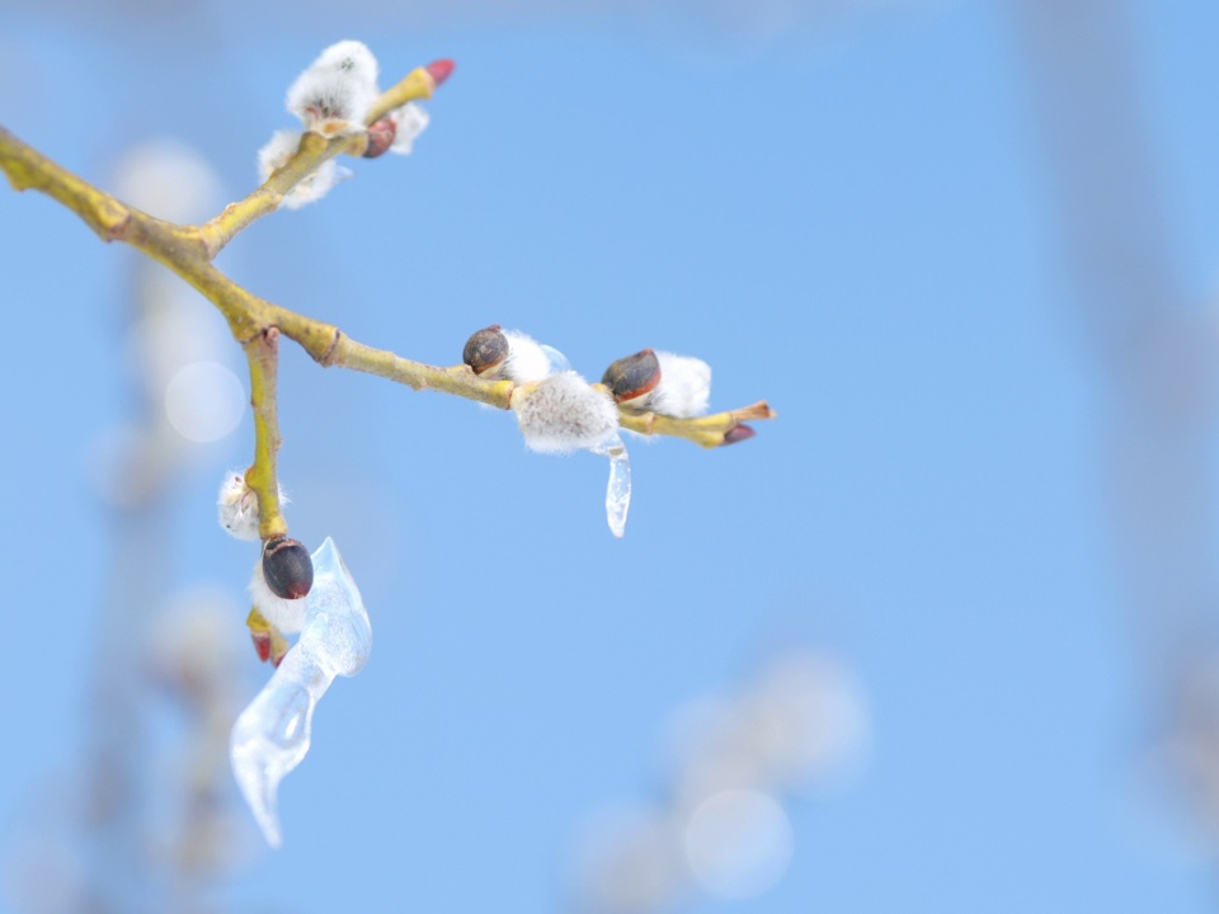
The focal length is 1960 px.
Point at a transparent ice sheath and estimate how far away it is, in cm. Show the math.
Pixel: (300, 687)
Edges: (250, 810), (339, 550)
Size in the image = √((339 − 250)² + (810 − 550)²) = 275 px
Real size ≈ 2.6 cm
Depth = focal length × real size ÷ size in the image = 1960 × 2.6 ÷ 275 = 18.5 cm
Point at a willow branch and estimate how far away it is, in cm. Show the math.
Pixel: (310, 163)
Edges: (203, 243), (428, 74)
Size in the image = √((428 − 203)² + (243 − 74)²) = 281 px
Real size ≈ 2.9 cm
Depth = focal length × real size ÷ size in the image = 1960 × 2.9 ÷ 281 = 20.2 cm
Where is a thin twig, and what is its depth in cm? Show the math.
Pixel: (266, 432)
Edges: (260, 331), (271, 538)
Size in the image = √((271 − 260)² + (538 − 331)²) = 207 px
Real size ≈ 2.0 cm
Depth = focal length × real size ÷ size in the image = 1960 × 2.0 ÷ 207 = 18.9 cm
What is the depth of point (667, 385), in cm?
20.4
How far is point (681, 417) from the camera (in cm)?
20.6
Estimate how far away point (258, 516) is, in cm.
19.7
